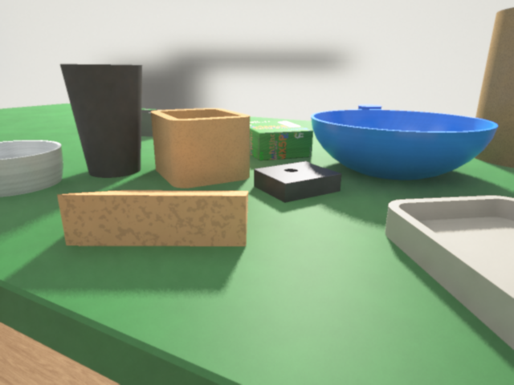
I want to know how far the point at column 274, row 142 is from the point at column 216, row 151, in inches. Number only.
4.6
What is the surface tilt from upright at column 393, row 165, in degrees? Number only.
43
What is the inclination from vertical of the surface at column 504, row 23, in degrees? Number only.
0
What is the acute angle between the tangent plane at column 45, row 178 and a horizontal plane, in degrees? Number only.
79
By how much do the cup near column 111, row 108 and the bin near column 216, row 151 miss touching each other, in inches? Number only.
0.4
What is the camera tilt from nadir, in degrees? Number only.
71
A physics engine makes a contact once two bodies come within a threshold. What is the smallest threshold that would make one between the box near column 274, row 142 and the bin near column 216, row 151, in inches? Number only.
1.6
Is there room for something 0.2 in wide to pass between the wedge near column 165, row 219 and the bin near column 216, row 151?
Yes
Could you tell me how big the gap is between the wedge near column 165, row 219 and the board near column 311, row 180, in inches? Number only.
0.4
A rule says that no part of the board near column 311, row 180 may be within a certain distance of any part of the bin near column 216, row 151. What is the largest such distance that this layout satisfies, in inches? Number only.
0.9
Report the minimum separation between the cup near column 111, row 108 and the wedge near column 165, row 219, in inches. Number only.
1.8
